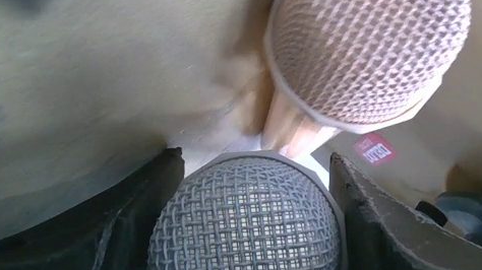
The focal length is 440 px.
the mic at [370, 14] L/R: Right
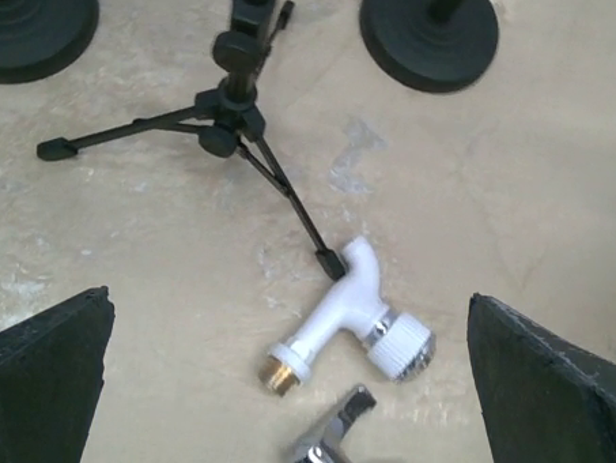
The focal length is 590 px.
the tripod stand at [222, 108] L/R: Left
